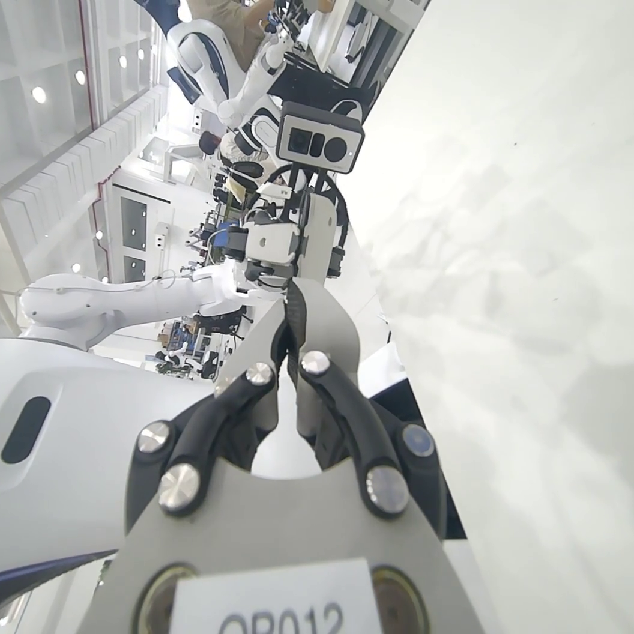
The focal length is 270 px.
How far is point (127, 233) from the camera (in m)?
4.752
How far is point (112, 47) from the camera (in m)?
3.775
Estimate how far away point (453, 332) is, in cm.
24.8
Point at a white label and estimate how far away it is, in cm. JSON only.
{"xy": [329, 597], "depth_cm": 4.2}
